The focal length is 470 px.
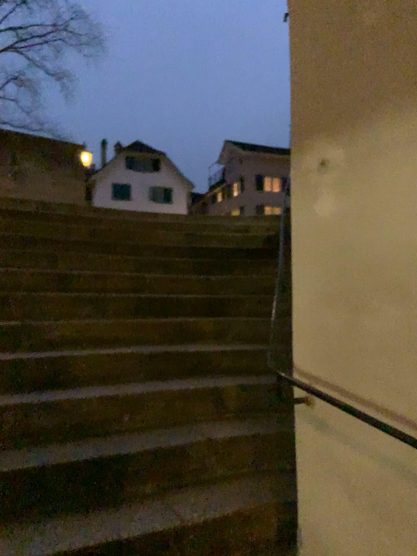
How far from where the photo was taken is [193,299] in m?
3.69

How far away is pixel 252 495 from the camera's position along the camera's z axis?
6.51 feet

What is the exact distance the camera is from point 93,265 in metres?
3.98

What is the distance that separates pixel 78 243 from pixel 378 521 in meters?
3.55

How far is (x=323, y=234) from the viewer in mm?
1593

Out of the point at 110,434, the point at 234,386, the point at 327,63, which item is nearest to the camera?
the point at 327,63

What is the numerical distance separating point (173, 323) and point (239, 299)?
688mm

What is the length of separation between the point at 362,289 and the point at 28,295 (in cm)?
246

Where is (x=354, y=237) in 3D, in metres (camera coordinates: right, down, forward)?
(0.46, -0.11, 1.48)

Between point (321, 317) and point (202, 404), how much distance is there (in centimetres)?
116

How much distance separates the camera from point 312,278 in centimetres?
163

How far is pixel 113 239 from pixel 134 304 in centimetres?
133

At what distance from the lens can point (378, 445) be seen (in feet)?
4.50

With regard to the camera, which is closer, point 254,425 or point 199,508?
point 199,508

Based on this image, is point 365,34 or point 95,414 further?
point 95,414

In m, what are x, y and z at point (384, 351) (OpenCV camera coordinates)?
(0.52, 0.23, 1.36)

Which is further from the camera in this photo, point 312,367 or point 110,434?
point 110,434

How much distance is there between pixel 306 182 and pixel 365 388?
29.0 inches

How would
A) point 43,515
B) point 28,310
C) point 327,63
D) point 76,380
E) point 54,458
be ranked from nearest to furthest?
1. point 327,63
2. point 43,515
3. point 54,458
4. point 76,380
5. point 28,310

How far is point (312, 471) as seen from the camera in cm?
159

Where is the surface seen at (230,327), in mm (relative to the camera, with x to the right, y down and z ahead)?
(161, 398, 3318)

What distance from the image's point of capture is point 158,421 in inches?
91.7

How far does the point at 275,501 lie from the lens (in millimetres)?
1963
